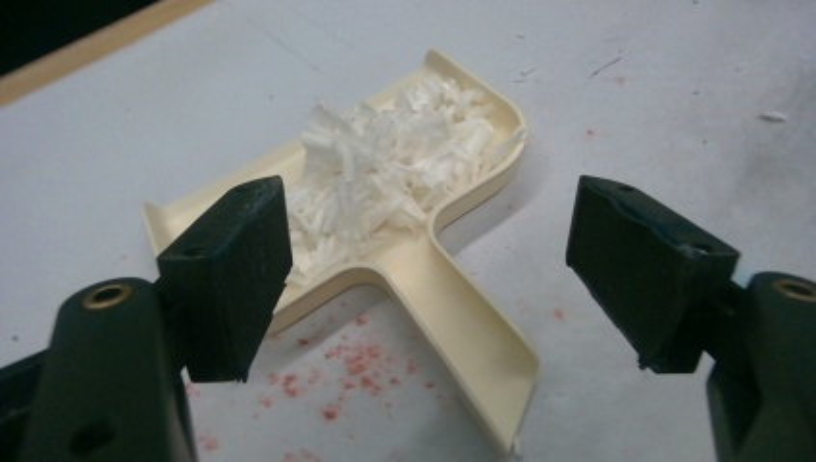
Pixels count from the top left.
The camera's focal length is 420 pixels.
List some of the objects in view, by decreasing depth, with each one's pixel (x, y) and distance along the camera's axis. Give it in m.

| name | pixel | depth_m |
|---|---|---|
| white plastic shaving | [372, 178] | 0.175 |
| red crumb | [206, 441] | 0.151 |
| cream plastic dustpan | [495, 370] | 0.150 |

